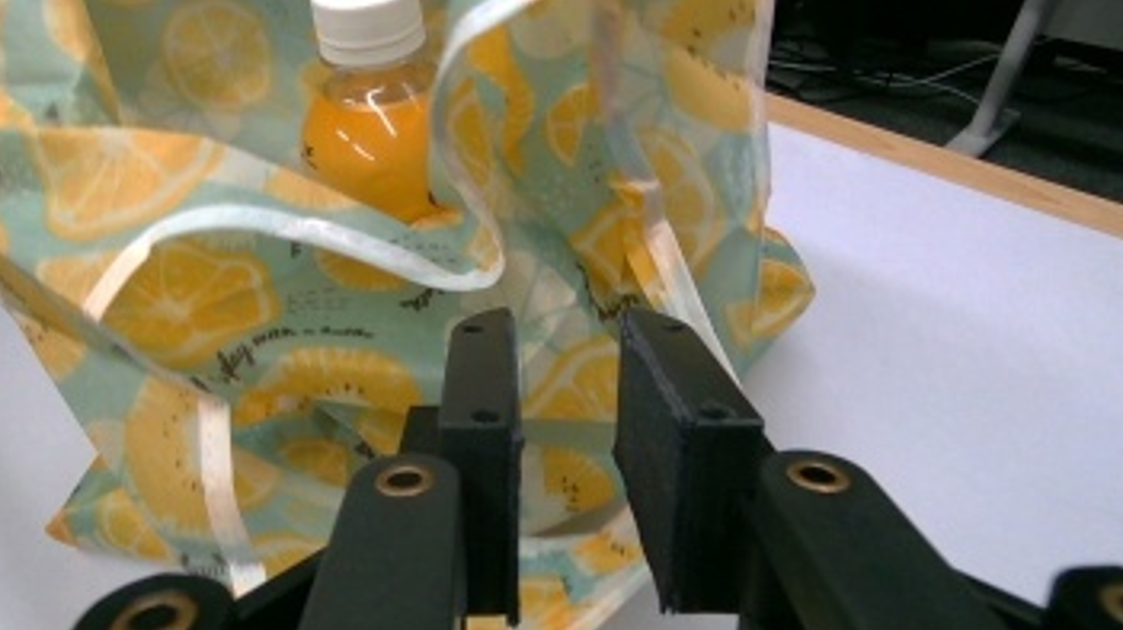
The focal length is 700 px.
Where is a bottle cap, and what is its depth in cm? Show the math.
Position in the image: (366, 1)
Endpoints: (314, 25), (419, 8)
Size in the image = sqrt((419 - 314)^2 + (25 - 8)^2) = 106 px
Physical size ≈ 2.9 cm
Distance from the camera = focal length * physical size / size in the image = 700 * 2.9 / 106 = 19.2 cm
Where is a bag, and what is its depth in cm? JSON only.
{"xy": [238, 308], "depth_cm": 16.3}
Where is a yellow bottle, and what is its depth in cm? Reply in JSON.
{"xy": [366, 129], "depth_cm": 20.5}
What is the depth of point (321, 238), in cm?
15.3
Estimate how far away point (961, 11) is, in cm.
172.0
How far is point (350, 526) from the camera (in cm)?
6.3
